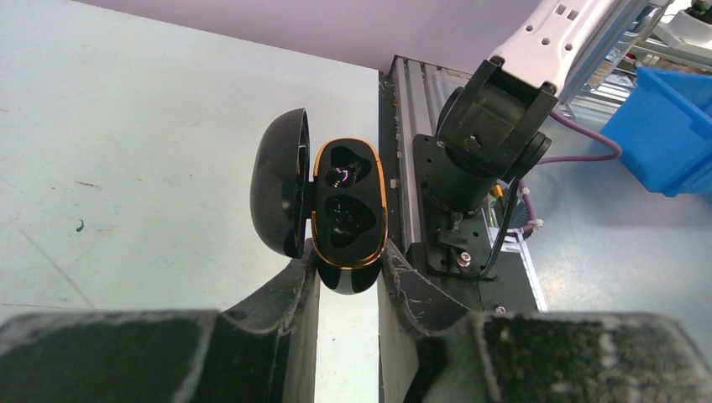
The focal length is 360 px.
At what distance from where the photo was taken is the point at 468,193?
0.350 meters

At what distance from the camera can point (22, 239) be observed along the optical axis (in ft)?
0.897

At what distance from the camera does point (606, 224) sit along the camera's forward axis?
441mm

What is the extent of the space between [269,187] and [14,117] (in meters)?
0.408

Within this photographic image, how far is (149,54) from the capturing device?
1.515ft

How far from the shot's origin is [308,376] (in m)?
0.094

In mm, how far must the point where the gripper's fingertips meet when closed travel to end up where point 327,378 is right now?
155

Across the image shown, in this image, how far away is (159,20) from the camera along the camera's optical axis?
1.844ft

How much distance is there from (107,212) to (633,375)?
36.2cm

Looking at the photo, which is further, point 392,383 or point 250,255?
point 250,255

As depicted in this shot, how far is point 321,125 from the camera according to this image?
1.462ft

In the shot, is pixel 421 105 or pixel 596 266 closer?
pixel 596 266

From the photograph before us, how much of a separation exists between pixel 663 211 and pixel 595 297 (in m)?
0.229

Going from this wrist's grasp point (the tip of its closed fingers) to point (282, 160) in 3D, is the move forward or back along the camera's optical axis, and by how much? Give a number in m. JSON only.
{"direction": "back", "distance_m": 0.049}

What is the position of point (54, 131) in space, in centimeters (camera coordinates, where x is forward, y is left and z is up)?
(34.8, 29.6, 6.9)

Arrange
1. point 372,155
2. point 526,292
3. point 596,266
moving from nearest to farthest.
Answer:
1. point 372,155
2. point 526,292
3. point 596,266

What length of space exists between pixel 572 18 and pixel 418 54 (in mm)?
343

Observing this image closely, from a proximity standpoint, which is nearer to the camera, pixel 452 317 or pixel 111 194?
pixel 452 317

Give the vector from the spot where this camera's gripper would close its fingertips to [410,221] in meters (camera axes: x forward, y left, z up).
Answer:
(0.221, -0.056, -0.002)

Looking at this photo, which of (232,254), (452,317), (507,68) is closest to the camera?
(452,317)

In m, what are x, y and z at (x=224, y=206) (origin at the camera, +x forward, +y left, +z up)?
(0.336, 0.125, -0.003)

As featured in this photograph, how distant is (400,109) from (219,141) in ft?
0.814

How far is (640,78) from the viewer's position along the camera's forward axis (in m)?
0.505

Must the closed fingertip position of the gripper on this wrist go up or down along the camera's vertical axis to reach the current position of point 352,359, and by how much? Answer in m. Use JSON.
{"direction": "down", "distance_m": 0.101}

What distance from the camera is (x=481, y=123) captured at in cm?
28.6

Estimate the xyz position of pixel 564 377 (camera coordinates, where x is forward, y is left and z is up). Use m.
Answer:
(0.031, -0.018, -0.015)
